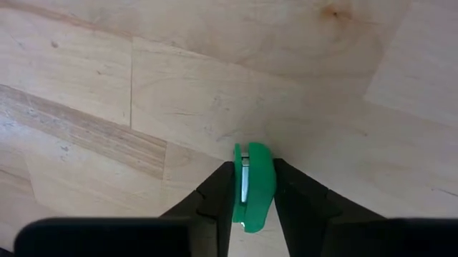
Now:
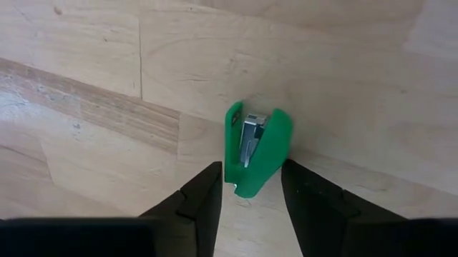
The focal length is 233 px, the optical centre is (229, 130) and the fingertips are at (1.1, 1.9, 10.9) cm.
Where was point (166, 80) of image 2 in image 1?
[155, 112]
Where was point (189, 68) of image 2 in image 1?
[177, 103]
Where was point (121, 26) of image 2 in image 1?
[114, 62]
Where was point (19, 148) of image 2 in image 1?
[3, 166]
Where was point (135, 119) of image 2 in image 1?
[123, 145]
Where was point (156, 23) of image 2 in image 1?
[147, 62]
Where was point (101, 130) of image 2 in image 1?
[89, 153]
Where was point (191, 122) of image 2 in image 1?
[177, 151]
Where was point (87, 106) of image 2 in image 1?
[77, 130]
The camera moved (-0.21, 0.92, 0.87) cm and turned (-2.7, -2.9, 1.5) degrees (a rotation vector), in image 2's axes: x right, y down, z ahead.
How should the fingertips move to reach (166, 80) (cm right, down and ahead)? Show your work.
In image 1: (155, 112)
Lens distortion: small
Without the rotation = (155, 112) rotated by (2.7, 2.9, -1.5) degrees = (167, 103)
Disparity in y = 103 - 80 = 23 px
Pixels from centre = 103 - 130 = -27 px
Depth = (focal length × move down - pixels from centre × move ahead) / disparity = (233 × 0.92 - (-27) × 0.87) / 23 = (214.36 - (-23.49)) / 23 = 237.85 / 23 = 10.3 cm
Right of the camera = (x - centre x) × depth / focal length = (166 - 229) × 10.3 / 233 = -2.8 cm
Down from the camera = (y - centre y) × depth / focal length = (80 - 130) × 10.3 / 233 = -2.2 cm
From the fingertips = (right, down, depth) - fingertips = (-2.8, -2.2, 10.3) - (1.1, 1.9, 10.9) = (-3.9, -4.1, -0.6) cm
Between the fingers? no
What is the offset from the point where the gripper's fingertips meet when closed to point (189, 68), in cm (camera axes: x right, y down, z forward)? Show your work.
In image 1: (177, 103)
Lens distortion: small
Without the rotation = (177, 103) rotated by (2.7, 2.9, -1.5) degrees = (188, 93)
Disparity in y = 93 - 68 = 25 px
Pixels from centre = 93 - 130 = -37 px
Depth = (focal length × move down - pixels from centre × move ahead) / disparity = (233 × 0.92 - (-37) × 0.87) / 25 = (214.36 - (-32.19)) / 25 = 246.55 / 25 = 9.9 cm
Right of the camera = (x - centre x) × depth / focal length = (189 - 229) × 9.9 / 233 = -1.7 cm
Down from the camera = (y - centre y) × depth / focal length = (68 - 130) × 9.9 / 233 = -2.6 cm
From the fingertips = (right, down, depth) - fingertips = (-1.7, -2.6, 9.9) - (1.1, 1.9, 10.9) = (-2.8, -4.5, -1.0) cm
Between the fingers? no
